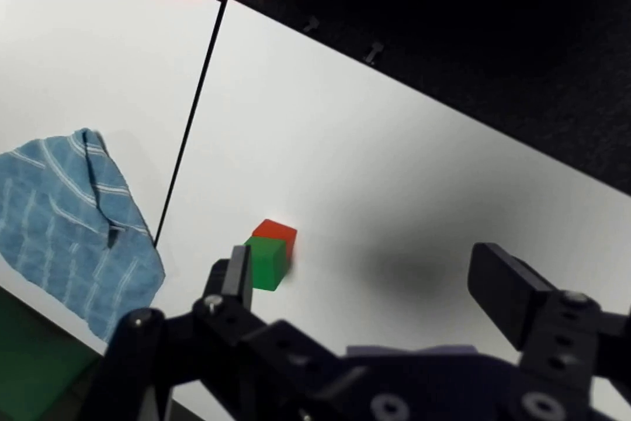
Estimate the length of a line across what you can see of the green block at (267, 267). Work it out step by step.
True span ≈ 6.5 cm
Edges: (265, 238), (269, 290)
Span in pixels = √((269 - 265)² + (290 - 238)²) = 52 px
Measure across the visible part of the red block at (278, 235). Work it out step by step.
True span ≈ 5.5 cm
Edges: (261, 223), (293, 246)
Span in pixels = √((293 - 261)² + (246 - 223)²) = 39 px
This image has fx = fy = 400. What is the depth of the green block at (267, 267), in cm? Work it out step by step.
Distance from the camera = focal length × true span / span in pixels = 400 × 6.5 / 52 = 50.0 cm
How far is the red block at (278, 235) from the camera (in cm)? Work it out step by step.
Distance from the camera = focal length × true span / span in pixels = 400 × 5.5 / 39 = 56.4 cm
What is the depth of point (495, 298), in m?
0.144
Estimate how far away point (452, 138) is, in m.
0.453
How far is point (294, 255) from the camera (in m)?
0.586
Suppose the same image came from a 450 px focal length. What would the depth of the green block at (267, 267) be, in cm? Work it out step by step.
Distance from the camera = focal length × true span / span in pixels = 450 × 6.5 / 52 = 56.2 cm
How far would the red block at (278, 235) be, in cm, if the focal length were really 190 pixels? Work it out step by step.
Distance from the camera = focal length × true span / span in pixels = 190 × 5.5 / 39 = 26.8 cm
